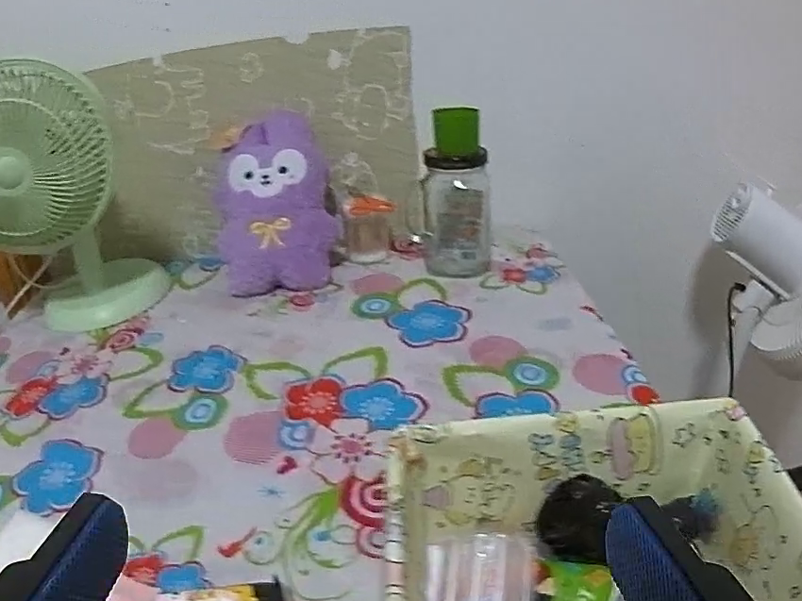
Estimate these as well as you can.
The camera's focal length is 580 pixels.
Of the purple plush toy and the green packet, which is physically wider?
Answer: the purple plush toy
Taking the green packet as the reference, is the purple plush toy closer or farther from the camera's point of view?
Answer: farther
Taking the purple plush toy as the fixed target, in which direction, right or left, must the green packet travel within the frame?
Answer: left
